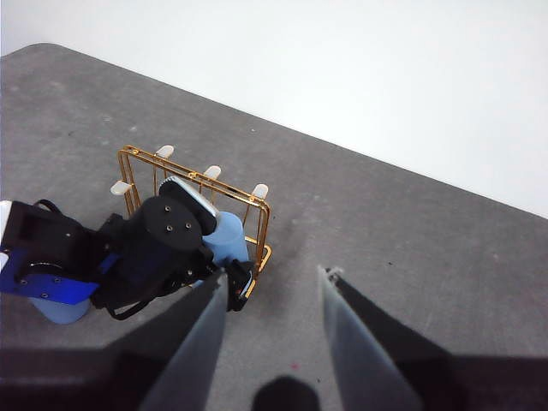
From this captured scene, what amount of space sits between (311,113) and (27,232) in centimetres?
68.2

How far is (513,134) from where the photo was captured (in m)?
0.76

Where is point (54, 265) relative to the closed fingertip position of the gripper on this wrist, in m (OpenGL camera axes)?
(-0.182, -0.024, -0.178)

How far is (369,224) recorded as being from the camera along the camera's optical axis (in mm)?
737

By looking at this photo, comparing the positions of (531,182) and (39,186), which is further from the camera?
(531,182)

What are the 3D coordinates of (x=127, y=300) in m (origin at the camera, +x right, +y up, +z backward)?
(-0.137, -0.086, -0.346)

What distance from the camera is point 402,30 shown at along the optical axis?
2.305 feet

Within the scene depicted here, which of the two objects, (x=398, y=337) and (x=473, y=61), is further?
(x=473, y=61)

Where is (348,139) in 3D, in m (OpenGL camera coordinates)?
(0.157, 0.149, -0.890)

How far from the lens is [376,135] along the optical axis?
0.86 metres

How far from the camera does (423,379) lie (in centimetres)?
6.5

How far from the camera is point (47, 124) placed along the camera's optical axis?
783 millimetres

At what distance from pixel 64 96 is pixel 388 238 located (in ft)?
2.46

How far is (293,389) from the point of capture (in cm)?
51.3

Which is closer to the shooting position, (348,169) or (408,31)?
(408,31)

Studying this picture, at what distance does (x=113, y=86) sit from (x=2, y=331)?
60.4 cm

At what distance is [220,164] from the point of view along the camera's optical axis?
2.577ft

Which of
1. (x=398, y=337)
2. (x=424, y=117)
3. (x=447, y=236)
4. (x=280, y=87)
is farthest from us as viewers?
(x=280, y=87)

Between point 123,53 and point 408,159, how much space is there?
0.73 m

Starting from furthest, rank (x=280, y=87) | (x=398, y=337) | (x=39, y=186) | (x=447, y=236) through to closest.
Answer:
1. (x=280, y=87)
2. (x=447, y=236)
3. (x=39, y=186)
4. (x=398, y=337)

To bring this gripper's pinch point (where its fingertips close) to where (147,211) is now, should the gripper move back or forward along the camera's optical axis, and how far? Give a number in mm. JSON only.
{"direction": "forward", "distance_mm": 183}

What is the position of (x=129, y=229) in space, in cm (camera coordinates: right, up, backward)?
(-12.4, -2.0, -31.8)

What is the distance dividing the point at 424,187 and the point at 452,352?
1.218 feet

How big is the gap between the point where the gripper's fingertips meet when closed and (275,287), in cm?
49.1

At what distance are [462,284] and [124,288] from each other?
22.30 inches

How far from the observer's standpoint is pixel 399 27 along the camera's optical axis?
0.70m

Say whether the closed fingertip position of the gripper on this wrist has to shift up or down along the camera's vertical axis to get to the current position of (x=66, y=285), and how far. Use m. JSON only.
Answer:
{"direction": "down", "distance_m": 0.042}
